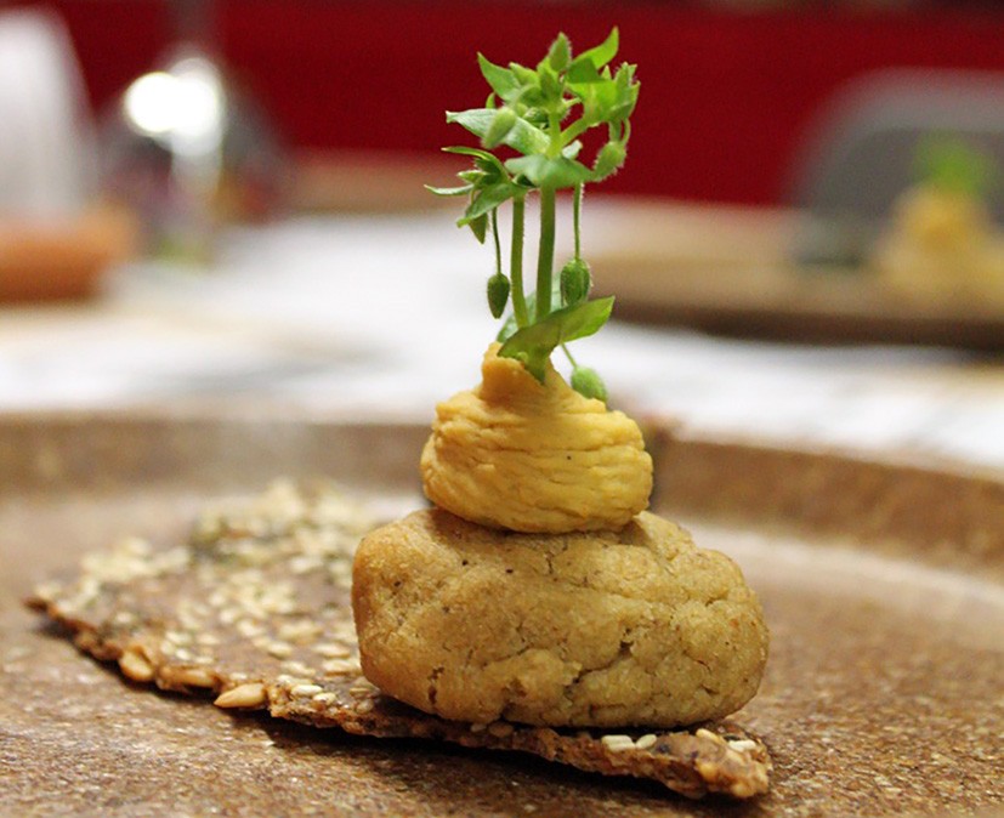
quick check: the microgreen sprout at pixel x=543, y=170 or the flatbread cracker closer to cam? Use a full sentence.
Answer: Of the microgreen sprout at pixel x=543, y=170 and the flatbread cracker, the camera is closer to the microgreen sprout.
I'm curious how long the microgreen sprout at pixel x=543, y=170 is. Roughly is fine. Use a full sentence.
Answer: The longest measurement of the microgreen sprout at pixel x=543, y=170 is around 3 cm.
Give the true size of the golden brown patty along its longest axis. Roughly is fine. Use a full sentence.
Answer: The maximum extent of the golden brown patty is roughly 4 cm.
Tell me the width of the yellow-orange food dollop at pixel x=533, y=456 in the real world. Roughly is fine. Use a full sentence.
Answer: The yellow-orange food dollop at pixel x=533, y=456 is approximately 2 cm in width.
